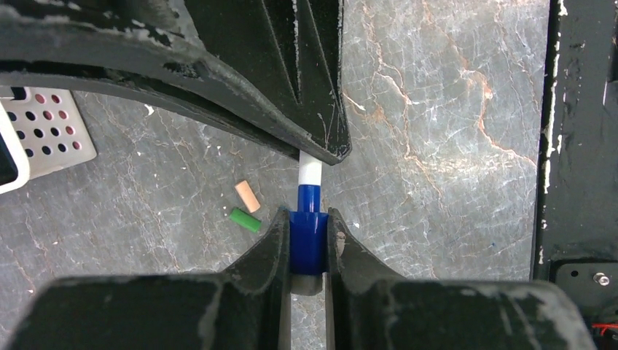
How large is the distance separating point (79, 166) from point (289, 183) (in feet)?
0.727

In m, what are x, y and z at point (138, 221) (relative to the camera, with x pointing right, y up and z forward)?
(-0.186, -0.048, 0.330)

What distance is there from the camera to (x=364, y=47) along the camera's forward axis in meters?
0.265

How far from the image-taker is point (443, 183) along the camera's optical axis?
28.5 centimetres

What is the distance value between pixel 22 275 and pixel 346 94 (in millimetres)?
424

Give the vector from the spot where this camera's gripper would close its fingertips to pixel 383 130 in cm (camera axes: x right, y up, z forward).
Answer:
(6.4, 5.9, 13.1)

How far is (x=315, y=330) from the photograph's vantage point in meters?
0.338

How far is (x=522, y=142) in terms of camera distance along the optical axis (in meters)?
0.269

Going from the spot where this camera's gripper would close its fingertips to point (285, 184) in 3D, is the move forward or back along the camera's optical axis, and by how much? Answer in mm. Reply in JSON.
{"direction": "forward", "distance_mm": 153}

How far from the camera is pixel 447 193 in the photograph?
0.287m

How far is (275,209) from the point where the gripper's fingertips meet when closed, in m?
0.165

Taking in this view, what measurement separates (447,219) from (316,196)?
0.701ft

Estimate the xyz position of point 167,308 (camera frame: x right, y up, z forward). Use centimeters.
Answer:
(-1.5, -1.4, 3.3)

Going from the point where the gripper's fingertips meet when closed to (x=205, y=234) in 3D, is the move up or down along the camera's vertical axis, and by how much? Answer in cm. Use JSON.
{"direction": "down", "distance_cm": 4.2}

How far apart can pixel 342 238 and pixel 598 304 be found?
32.8 cm

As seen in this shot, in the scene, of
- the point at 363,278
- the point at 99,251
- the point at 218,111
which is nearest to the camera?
the point at 363,278

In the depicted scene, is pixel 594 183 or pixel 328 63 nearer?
pixel 328 63

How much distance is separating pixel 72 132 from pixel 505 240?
0.417m

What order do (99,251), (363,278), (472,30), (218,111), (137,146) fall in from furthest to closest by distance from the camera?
1. (99,251)
2. (137,146)
3. (472,30)
4. (218,111)
5. (363,278)

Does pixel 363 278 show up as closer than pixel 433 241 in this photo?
Yes

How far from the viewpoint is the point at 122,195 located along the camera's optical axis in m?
0.325

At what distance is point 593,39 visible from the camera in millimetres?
245

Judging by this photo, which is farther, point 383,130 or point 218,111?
point 383,130

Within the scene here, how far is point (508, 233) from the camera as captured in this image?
289mm

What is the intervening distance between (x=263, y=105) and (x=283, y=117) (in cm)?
1.0

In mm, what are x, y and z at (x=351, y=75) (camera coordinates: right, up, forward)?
(33, 87, 272)

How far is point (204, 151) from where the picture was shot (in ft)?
0.996
